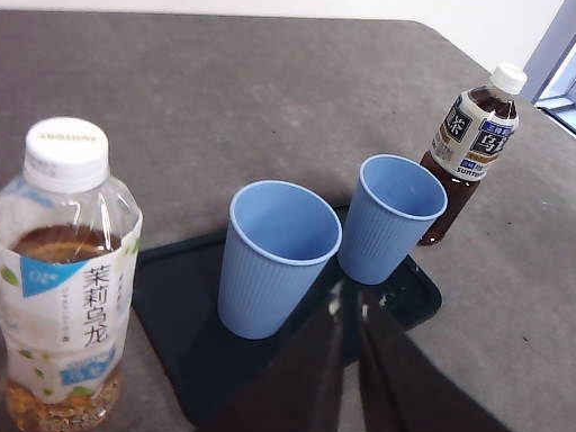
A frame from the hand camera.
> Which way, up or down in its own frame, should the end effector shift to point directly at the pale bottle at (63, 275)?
down
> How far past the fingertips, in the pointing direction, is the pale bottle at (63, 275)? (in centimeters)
about 8.8 cm
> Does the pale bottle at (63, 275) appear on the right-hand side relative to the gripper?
no
